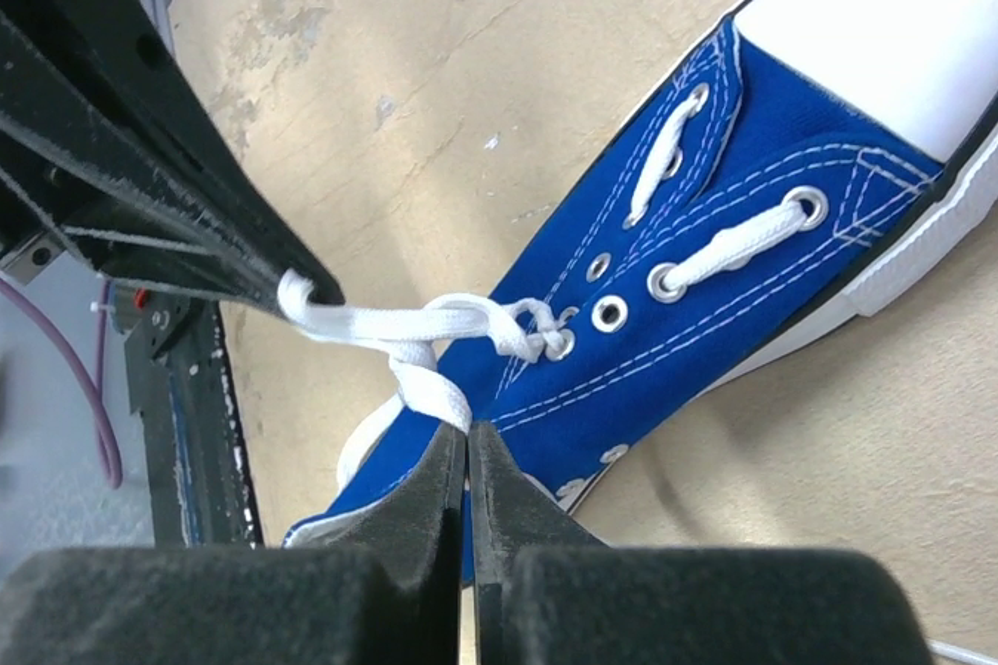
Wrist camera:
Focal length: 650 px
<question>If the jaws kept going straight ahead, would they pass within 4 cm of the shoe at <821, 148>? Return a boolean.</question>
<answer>false</answer>
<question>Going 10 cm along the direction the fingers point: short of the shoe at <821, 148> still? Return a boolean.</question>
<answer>false</answer>
